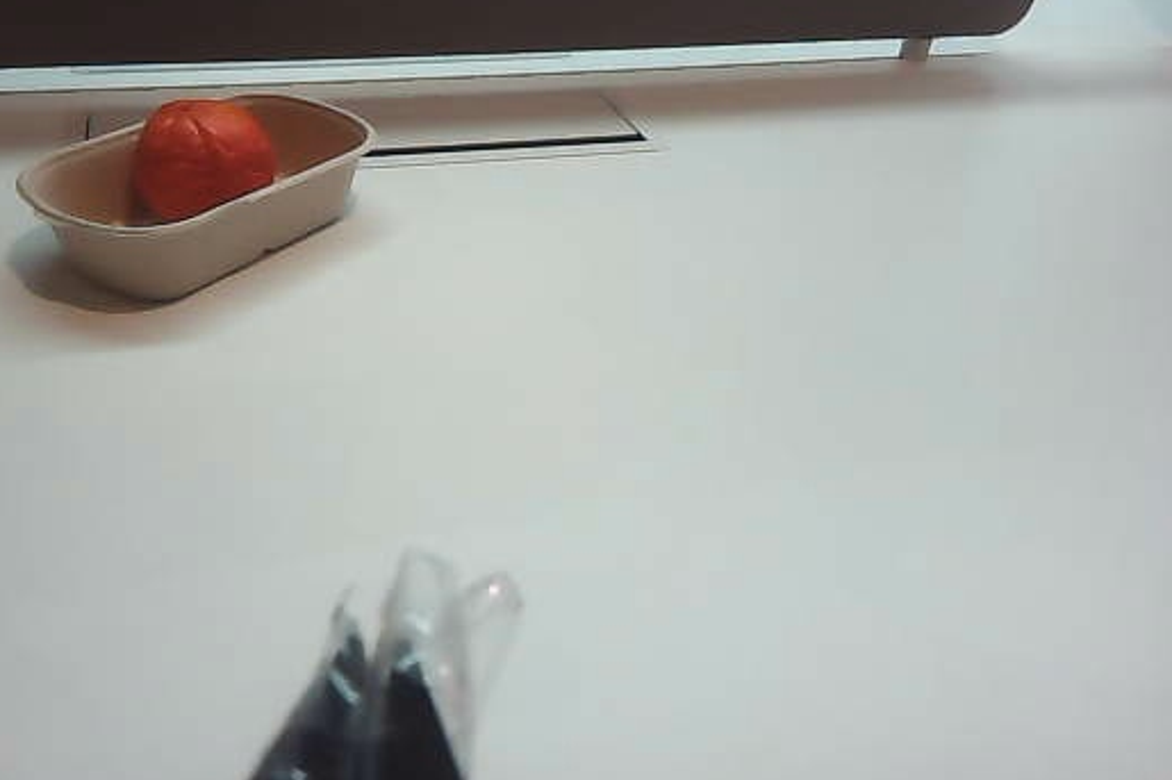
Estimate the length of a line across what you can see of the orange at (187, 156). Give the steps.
Real size ~ 7.6 cm
Endpoints: (127, 181), (262, 127)
Size in pixels = sqrt((262 - 127)**2 + (181 - 127)**2) = 145 px
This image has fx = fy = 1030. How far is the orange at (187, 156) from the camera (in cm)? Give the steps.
Depth = focal length * real size / size in pixels = 1030 * 7.6 / 145 = 54.0 cm
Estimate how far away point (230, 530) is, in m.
0.379
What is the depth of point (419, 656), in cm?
33.7
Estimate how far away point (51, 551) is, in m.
0.367
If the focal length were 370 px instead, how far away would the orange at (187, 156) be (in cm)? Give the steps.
Depth = focal length * real size / size in pixels = 370 * 7.6 / 145 = 19.4 cm
